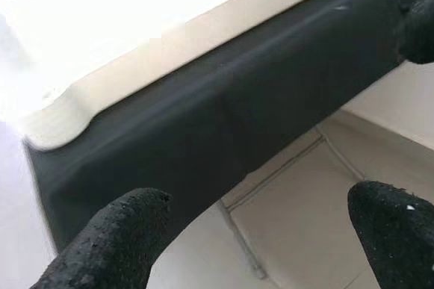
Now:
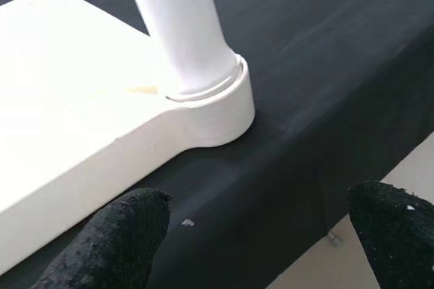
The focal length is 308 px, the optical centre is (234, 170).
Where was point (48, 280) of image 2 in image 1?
on the gripper
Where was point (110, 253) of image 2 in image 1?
on the gripper
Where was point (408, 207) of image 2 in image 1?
on the gripper
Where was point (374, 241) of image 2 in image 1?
on the gripper
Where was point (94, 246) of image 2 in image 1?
on the gripper
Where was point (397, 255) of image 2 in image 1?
on the gripper
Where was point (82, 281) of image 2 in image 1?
on the gripper
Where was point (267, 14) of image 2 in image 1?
out of view
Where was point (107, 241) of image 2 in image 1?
on the gripper
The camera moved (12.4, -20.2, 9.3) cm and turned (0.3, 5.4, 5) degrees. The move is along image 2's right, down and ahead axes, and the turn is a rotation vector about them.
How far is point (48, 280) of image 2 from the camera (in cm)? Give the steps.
Match in image 1: it moves with the camera, so can't triangulate
Depth by eye ≈ 5.7 cm
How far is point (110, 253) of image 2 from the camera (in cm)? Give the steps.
Match in image 1: it moves with the camera, so can't triangulate
Depth by eye ≈ 6.4 cm
